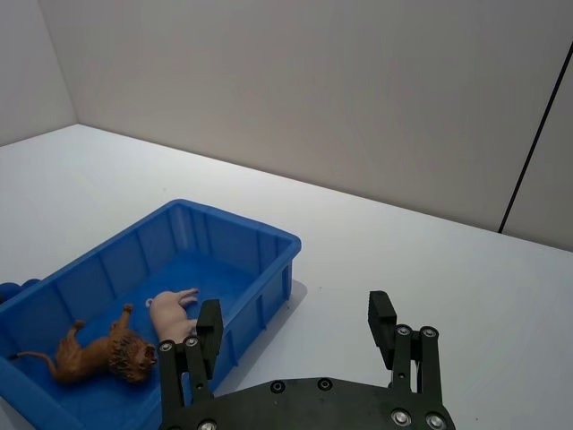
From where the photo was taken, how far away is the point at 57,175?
25.63 inches

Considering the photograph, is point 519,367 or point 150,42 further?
point 150,42

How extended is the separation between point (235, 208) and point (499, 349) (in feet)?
1.251

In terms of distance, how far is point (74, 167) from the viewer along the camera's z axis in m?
0.676

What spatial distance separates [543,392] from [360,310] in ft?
0.548

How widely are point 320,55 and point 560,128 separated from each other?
313 mm

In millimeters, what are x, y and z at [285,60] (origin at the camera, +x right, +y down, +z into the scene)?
(1, -236, 536)

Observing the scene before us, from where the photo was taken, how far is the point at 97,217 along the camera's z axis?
0.534m

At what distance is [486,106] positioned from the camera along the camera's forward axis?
16.83 inches

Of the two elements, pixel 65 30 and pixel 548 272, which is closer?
pixel 548 272

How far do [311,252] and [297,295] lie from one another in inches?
3.08

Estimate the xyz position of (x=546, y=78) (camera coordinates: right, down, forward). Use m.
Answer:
(0.289, -0.151, 0.386)

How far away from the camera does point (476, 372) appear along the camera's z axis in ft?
1.027

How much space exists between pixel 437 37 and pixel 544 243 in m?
0.304

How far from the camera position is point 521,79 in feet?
1.304

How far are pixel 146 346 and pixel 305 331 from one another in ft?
0.489

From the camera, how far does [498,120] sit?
0.428m

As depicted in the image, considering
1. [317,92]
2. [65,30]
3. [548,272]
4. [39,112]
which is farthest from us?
[39,112]

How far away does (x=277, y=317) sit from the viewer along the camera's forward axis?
0.367 metres

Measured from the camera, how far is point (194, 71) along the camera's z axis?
63.1cm

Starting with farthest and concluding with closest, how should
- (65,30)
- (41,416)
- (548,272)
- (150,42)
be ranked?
1. (65,30)
2. (150,42)
3. (548,272)
4. (41,416)

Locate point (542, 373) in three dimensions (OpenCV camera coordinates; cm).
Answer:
(22.9, 14.0, 31.1)

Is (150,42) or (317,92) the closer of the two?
(317,92)
